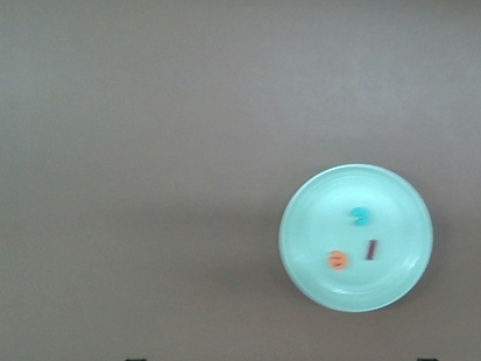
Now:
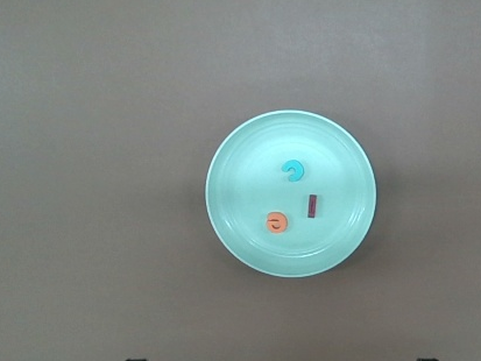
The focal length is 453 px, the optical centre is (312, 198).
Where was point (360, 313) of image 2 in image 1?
[399, 352]
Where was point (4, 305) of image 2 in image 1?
[78, 302]
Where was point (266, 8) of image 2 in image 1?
[355, 75]
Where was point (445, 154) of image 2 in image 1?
out of view
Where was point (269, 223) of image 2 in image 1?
[331, 260]
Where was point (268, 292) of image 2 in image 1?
[319, 322]
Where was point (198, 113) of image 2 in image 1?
[283, 156]
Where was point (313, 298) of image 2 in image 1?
[359, 333]
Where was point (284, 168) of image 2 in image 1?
[352, 213]
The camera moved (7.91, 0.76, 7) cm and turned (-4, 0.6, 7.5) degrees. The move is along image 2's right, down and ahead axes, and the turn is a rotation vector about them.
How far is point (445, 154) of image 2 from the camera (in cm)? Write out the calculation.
Match in image 1: out of view, so can't triangulate
Depth by eye: about 53.6 cm
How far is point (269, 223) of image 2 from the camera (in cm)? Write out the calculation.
Match in image 1: (331, 260)
Lens distortion: small
Without the rotation = (331, 260) rotated by (4, -0.6, -7.5) degrees = (332, 225)
Disparity in x = 332 - 269 = 63 px
Pixels from centre = 332 - 312 = 20 px
Depth = (focal length * move right - pixels from centre * move ahead) / disparity = (453 * 7.91 - 20 * 7) / 63 = (3583.23 - 140) / 63 = 3443.23 / 63 = 54.7 cm
